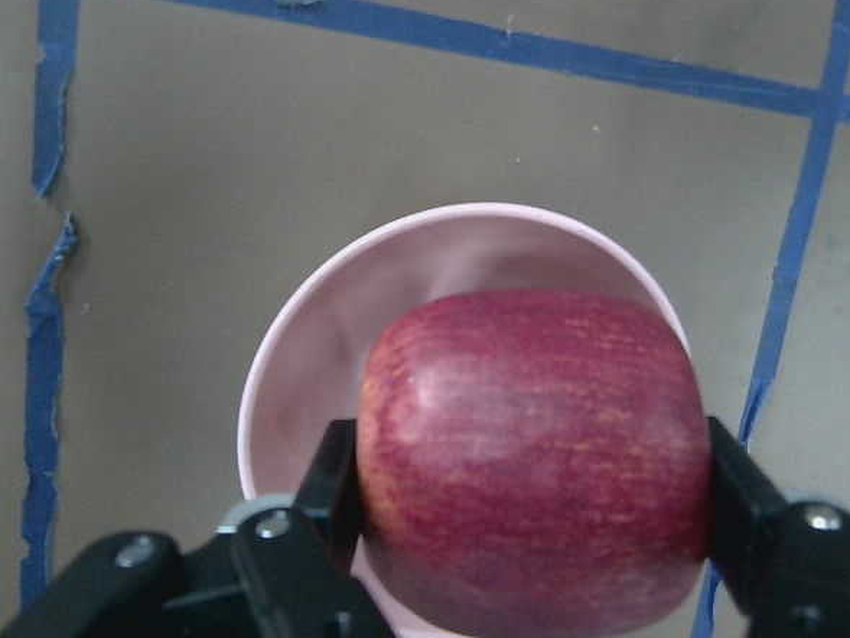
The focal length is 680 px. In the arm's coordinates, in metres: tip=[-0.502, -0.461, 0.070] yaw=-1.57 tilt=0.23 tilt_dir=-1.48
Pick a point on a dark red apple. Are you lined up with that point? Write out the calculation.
Dark red apple: pixel (534, 456)
Going straight down, the gripper lands at: (522, 452)
Offset right in the picture: about -0.007 m
Offset up in the picture: about 0.014 m
Picture right, in the arm's axes = (cos(yaw), sin(yaw)) = (cos(-1.57), sin(-1.57)) = (0.001, -1.000)
Picture up, in the arm's axes = (-sin(yaw), cos(yaw)) = (1.000, 0.001)
Move = offset right * picture right + offset up * picture up = -0.007 * (0.001, -1.000) + 0.014 * (1.000, 0.001) = (0.014, 0.007) m
Target = tip + move = (-0.502, -0.461) + (0.014, 0.007) = (-0.488, -0.454) m
Distance to move = sqrt(0.014^2 + 0.007^2) = 0.016 m
Lined up (within 0.02 m)? 0.016 < 0.02, so yes
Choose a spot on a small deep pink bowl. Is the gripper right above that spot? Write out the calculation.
Small deep pink bowl: pixel (472, 247)
Going straight down, the gripper lands at: (522, 452)
Offset right in the picture: about -0.003 m
Offset up in the picture: about 0.044 m
Picture right, in the arm's axes = (cos(yaw), sin(yaw)) = (cos(-1.57), sin(-1.57)) = (0.001, -1.000)
Picture up, in the arm's axes = (-sin(yaw), cos(yaw)) = (1.000, 0.001)
Move = offset right * picture right + offset up * picture up = -0.003 * (0.001, -1.000) + 0.044 * (1.000, 0.001) = (0.044, 0.003) m
Target = tip + move = (-0.502, -0.461) + (0.044, 0.003) = (-0.458, -0.458) m
Distance to move = sqrt(0.044^2 + 0.003^2) = 0.044 m
Lined up (within 0.02 m)? 0.044 >= 0.02, so no
